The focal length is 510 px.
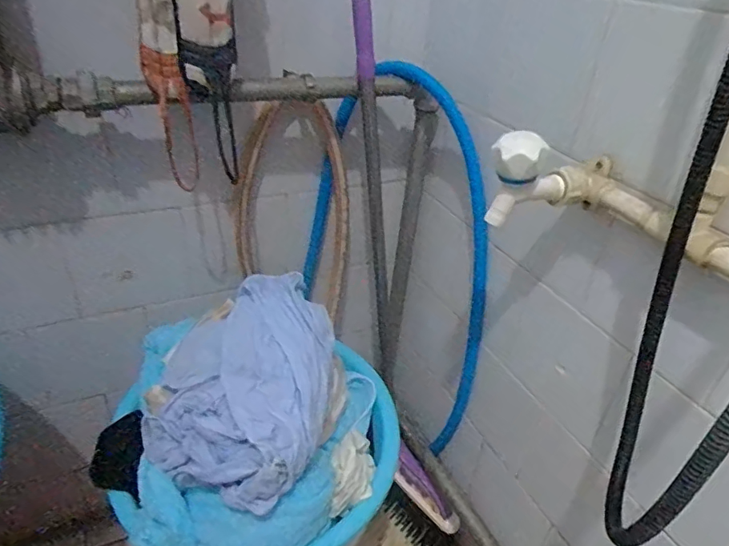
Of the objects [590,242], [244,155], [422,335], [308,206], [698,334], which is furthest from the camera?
[422,335]

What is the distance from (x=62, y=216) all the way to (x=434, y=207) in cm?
52.5

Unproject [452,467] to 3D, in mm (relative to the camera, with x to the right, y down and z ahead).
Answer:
(152, 337, 890)

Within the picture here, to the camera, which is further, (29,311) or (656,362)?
(29,311)

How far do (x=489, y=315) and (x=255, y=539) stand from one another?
16.10 inches

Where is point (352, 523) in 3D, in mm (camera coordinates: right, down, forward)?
(-14, 275, 565)

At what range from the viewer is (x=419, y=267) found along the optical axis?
880 mm

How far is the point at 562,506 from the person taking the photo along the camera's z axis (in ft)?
2.18

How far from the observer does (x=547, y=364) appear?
64.6cm

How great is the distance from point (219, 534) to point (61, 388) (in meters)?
0.44

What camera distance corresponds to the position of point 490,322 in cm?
72.2

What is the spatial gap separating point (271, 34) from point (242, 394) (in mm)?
429

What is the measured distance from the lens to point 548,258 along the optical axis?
0.60 metres

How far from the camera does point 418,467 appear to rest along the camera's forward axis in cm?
95.2

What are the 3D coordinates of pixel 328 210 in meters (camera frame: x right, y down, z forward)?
(-0.056, -0.097, 0.805)

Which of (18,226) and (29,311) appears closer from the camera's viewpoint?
(18,226)

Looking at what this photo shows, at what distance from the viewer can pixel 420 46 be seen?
0.75 metres

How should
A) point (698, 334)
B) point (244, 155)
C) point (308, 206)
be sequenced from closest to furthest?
point (698, 334)
point (244, 155)
point (308, 206)

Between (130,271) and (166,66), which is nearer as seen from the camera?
(166,66)

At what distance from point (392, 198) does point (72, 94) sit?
1.454ft

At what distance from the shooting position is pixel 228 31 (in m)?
0.53

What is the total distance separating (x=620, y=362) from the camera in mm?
531

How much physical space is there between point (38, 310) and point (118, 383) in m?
0.17
